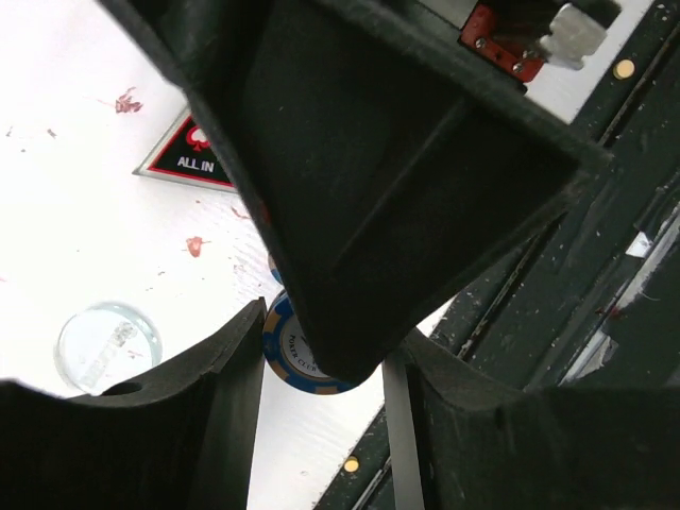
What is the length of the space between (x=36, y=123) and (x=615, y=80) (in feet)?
1.143

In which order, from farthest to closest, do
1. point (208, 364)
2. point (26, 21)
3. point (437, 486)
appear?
point (26, 21) → point (208, 364) → point (437, 486)

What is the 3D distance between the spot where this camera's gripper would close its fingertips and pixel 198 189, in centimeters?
14.6

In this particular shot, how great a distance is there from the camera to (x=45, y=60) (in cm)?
23.9

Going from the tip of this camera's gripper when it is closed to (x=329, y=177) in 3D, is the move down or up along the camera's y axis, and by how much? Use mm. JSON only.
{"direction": "up", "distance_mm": 34}

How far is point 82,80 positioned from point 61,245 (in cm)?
10.1

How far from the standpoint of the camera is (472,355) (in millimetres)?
276

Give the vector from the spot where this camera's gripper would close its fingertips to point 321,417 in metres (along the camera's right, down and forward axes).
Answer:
(-0.008, 0.087, 0.131)

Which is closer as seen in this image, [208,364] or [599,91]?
[208,364]

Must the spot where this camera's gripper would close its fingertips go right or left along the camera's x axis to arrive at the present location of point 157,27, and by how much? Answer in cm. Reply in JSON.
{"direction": "left", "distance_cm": 2.0}

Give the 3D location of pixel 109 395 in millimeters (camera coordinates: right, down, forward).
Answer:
(-40, 23, 70)

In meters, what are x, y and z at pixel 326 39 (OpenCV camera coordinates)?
(-0.003, -0.035, 0.066)

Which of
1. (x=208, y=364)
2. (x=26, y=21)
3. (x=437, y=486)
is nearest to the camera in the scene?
(x=437, y=486)

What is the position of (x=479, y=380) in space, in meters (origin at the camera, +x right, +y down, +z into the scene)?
(0.026, 0.023, 0.078)

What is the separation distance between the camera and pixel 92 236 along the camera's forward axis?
0.844ft

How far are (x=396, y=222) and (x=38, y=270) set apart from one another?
272 mm

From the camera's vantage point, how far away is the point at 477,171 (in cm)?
7.1

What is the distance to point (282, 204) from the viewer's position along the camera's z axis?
82 millimetres

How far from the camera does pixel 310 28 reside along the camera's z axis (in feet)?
0.216

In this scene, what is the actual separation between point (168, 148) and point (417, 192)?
0.212m

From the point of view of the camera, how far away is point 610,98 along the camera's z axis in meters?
0.250

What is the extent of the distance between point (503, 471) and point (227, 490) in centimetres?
7.1

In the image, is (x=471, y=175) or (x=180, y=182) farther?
(x=180, y=182)

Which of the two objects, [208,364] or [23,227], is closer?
[208,364]

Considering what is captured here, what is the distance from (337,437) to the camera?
283mm

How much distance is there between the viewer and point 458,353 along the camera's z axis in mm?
277

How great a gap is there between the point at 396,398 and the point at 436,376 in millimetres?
25
